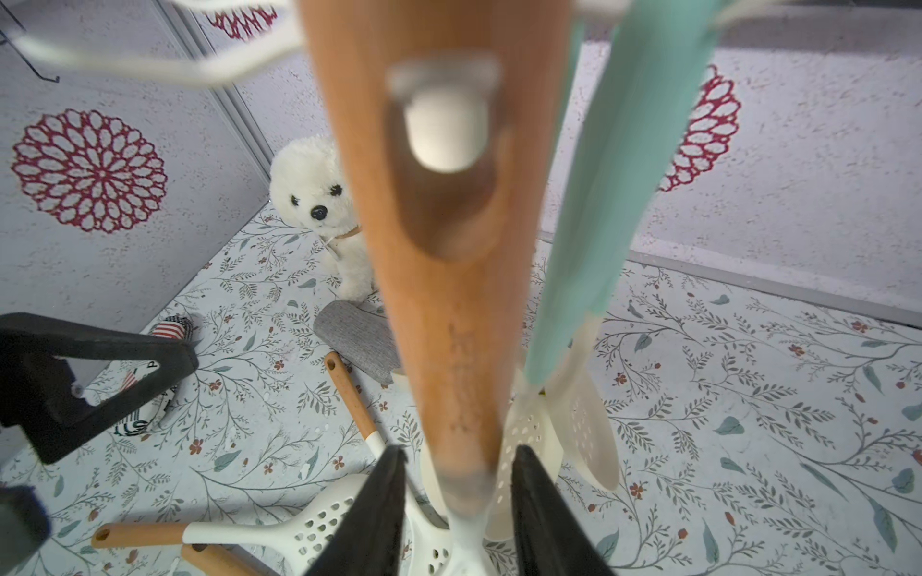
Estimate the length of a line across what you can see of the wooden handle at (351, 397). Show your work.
Actual span ≈ 11.8 cm
Opposite edges: (329, 354), (370, 434)
Span in the image = sqrt((370 - 329)^2 + (434 - 354)^2) = 90 px
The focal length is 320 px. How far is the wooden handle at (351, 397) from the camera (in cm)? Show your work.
Distance from the camera = focal length * actual span / span in the image = 320 * 11.8 / 90 = 42.0 cm
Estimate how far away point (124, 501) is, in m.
0.387
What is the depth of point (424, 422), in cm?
7.5
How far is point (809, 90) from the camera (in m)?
0.325
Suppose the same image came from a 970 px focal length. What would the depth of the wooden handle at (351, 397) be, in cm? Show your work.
Distance from the camera = focal length * actual span / span in the image = 970 * 11.8 / 90 = 127.2 cm
